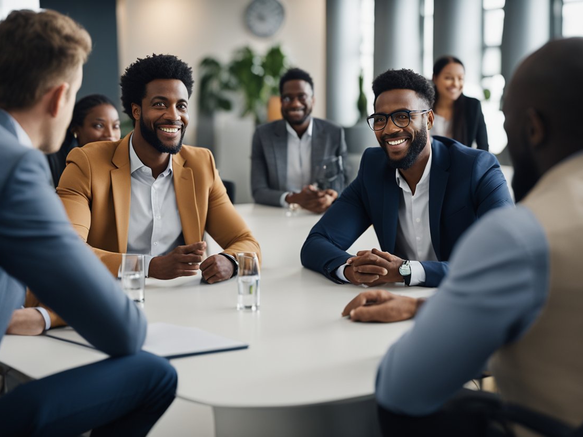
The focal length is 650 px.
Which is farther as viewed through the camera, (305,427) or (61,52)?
(305,427)

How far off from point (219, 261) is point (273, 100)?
7.32m

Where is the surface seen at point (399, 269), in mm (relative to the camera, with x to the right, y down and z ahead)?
(328, 155, 1959)

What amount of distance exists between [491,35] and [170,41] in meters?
5.11

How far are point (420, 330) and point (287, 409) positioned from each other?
0.92m

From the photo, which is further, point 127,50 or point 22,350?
point 127,50

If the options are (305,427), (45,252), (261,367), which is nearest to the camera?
(45,252)

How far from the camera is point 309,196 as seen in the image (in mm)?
3753

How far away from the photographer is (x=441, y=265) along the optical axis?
1998mm

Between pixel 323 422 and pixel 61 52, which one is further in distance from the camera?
pixel 323 422

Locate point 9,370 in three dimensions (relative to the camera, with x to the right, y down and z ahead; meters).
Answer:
(-0.64, 0.35, 1.49)

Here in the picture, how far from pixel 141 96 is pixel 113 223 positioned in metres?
0.58

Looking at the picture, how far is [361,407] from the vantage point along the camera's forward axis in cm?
186

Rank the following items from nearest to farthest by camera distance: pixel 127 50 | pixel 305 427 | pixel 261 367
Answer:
pixel 261 367
pixel 305 427
pixel 127 50

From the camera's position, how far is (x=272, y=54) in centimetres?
967

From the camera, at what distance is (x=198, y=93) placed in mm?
10357

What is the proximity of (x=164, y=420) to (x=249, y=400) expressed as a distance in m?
0.85

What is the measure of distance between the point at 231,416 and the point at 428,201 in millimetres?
1099

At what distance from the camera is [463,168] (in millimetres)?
2332

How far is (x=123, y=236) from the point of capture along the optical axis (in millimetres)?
2397

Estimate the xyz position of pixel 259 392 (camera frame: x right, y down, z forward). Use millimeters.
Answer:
(-58, 322, 1205)

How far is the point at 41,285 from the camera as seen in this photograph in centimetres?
108

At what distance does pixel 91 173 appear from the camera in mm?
2369
